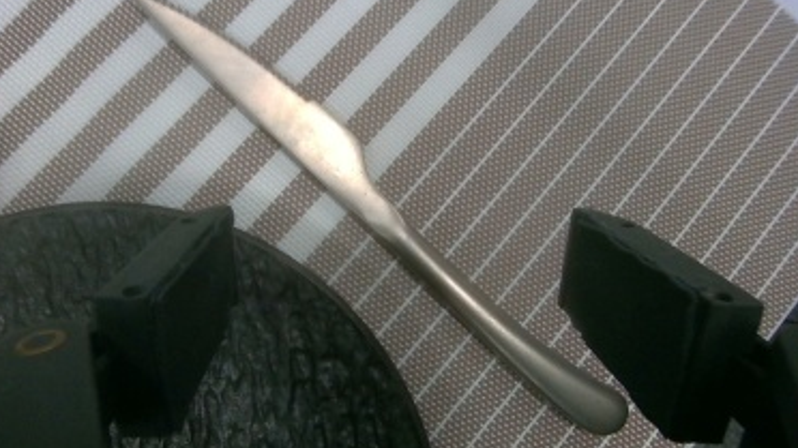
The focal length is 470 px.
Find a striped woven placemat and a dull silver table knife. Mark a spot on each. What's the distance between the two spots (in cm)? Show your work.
Striped woven placemat: at (590, 82), depth ≈ 18.0 cm
Dull silver table knife: at (374, 208), depth ≈ 16.8 cm
Difference in the image plane ≈ 9.8 cm
Depth difference = 18.0 - 16.8 = 1.2 cm
Straight-line distance = sqrt(difference in the image plane^2 + depth difference^2) = sqrt(9.8^2 + 1.2^2) = 9.9 cm
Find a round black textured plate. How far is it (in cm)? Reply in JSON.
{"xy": [286, 354], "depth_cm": 14.8}
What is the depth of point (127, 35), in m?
0.17
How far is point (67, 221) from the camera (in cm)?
14.1
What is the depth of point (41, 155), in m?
0.17
